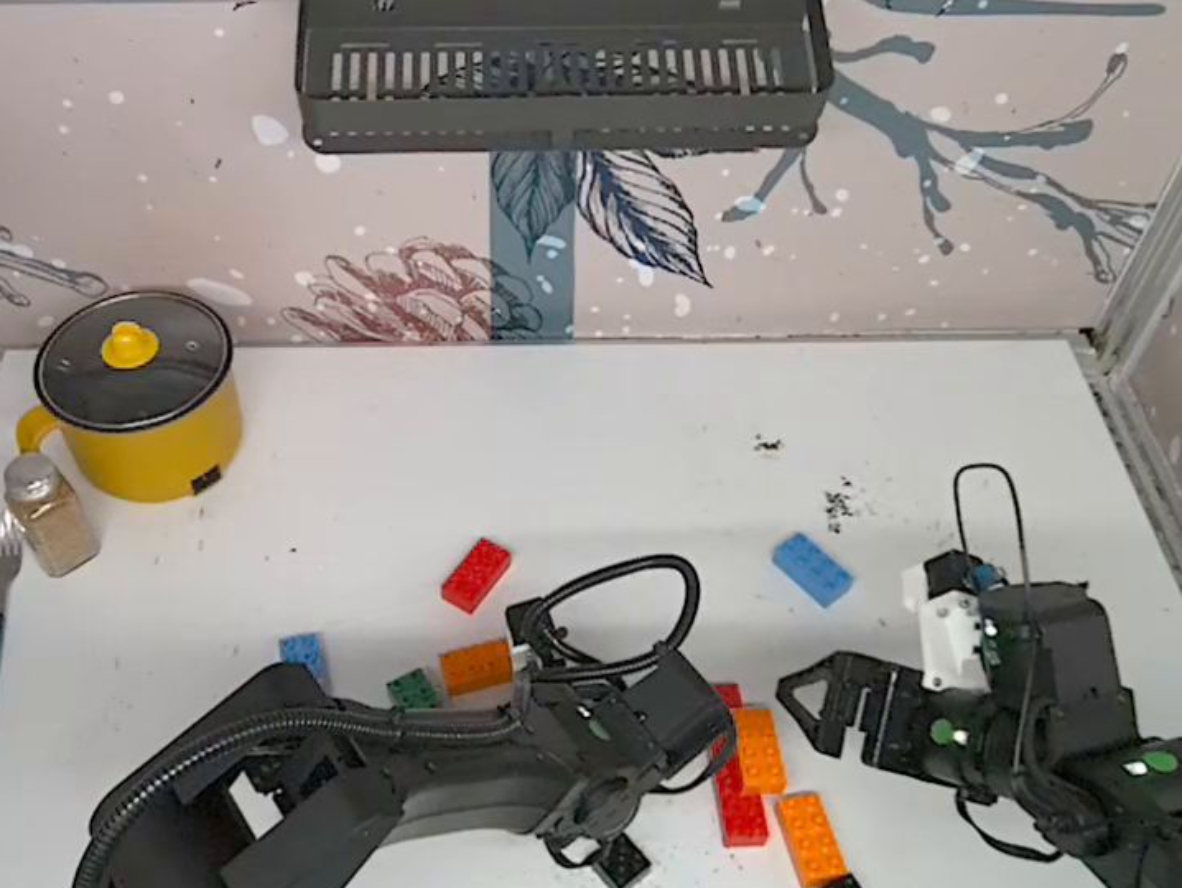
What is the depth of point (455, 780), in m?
0.57
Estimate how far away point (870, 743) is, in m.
0.74
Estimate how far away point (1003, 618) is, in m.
0.66
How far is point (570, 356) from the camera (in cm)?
125.6
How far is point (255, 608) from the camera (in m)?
1.04
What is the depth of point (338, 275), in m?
1.22
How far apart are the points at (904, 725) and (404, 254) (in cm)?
67.4
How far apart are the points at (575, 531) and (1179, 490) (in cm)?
60.5
